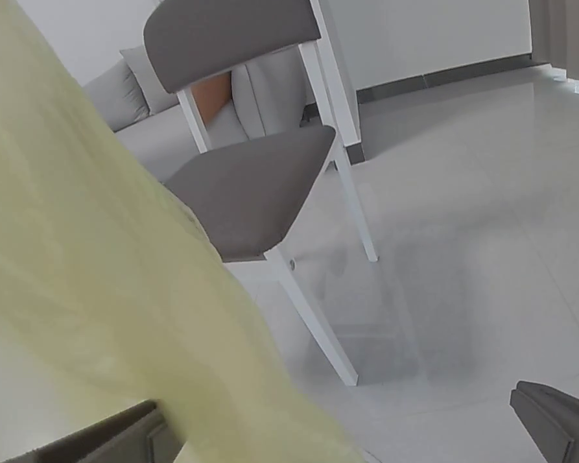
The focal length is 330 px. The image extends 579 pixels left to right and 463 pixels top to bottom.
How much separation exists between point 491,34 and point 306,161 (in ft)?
5.861

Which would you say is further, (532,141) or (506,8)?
(506,8)

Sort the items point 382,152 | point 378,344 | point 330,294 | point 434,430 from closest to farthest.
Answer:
point 434,430
point 378,344
point 330,294
point 382,152

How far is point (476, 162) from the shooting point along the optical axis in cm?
109.9

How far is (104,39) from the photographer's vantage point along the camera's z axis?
1906 millimetres

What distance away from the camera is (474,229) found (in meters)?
0.867

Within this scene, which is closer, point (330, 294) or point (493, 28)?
point (330, 294)

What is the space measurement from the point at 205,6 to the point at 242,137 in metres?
0.747

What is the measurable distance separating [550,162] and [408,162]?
547 millimetres

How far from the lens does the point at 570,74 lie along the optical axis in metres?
1.219

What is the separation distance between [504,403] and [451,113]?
1377 millimetres

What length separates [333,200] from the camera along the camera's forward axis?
1.262m

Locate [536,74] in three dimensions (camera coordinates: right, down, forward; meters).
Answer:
(1.412, -0.932, 1.502)

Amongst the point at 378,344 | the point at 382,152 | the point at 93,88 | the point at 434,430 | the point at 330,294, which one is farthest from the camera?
the point at 93,88

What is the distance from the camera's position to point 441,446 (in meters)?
0.509

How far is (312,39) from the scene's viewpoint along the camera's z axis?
57.0 cm

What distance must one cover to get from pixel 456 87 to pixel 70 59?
8.326ft

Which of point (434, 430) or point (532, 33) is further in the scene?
point (532, 33)

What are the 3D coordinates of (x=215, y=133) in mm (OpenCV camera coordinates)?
(-302, -387, 1317)

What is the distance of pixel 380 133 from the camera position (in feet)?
5.071

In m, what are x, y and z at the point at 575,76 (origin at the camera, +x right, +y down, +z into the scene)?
(1.403, -0.791, 1.195)

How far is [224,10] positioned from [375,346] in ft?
2.571

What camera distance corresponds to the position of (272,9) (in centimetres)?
55.6
